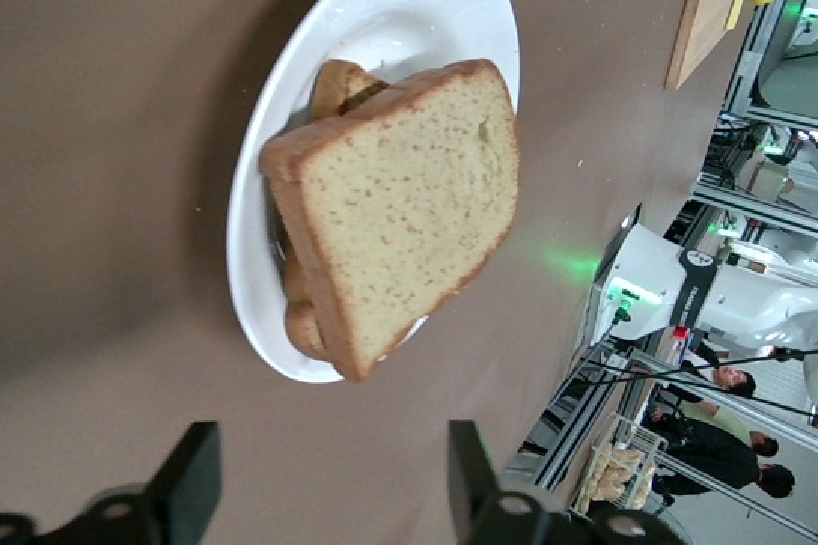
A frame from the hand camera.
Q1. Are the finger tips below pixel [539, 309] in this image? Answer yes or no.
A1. Yes.

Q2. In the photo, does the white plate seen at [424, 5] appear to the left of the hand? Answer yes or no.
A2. No

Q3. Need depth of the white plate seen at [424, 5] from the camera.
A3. The depth is 275 millimeters.

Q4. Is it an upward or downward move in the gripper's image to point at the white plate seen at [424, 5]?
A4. I'd say up.

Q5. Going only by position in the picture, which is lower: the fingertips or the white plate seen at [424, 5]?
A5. In the picture, the fingertips appear lower than the white plate seen at [424, 5].

